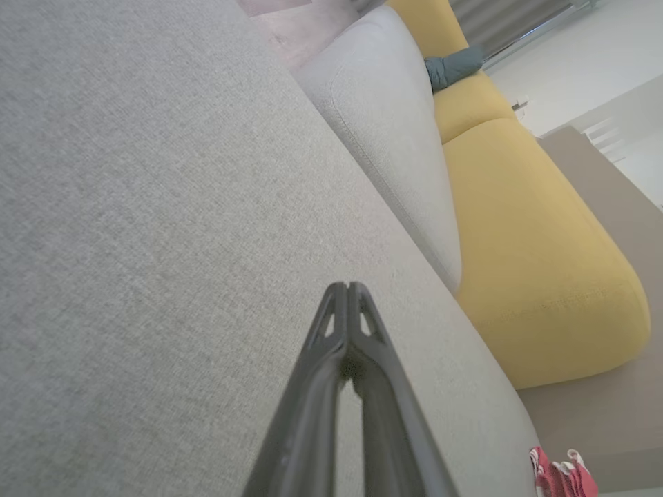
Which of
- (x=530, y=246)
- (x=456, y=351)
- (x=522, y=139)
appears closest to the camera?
(x=456, y=351)

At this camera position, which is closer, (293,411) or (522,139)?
(293,411)

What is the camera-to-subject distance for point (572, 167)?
4.633 ft

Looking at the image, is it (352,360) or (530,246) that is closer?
(352,360)

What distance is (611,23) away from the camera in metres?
2.155

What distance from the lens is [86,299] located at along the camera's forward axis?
0.427ft

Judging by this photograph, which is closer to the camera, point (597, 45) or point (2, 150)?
point (2, 150)

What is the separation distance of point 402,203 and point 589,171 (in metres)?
1.168

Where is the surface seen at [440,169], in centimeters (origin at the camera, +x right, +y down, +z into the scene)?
(32.6, -23.6, 100.1)

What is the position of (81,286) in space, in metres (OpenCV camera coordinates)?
(-0.096, 0.014, 0.130)

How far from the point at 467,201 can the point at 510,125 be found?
1.836 ft

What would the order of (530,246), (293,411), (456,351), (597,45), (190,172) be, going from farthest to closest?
1. (597,45)
2. (530,246)
3. (456,351)
4. (190,172)
5. (293,411)

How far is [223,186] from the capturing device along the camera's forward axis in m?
0.208

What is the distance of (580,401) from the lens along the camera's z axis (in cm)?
76.6

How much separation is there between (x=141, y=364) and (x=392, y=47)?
145.6 cm

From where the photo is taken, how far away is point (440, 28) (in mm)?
2349

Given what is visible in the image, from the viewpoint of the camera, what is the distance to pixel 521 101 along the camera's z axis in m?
2.146

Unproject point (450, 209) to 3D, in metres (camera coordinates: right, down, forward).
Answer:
(0.321, -0.105, 0.901)

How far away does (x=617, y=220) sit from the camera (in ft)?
3.526

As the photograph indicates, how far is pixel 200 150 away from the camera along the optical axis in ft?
0.676

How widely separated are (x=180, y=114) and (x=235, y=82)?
0.084 metres

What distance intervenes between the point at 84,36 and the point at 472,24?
3.827 metres

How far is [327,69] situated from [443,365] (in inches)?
23.80
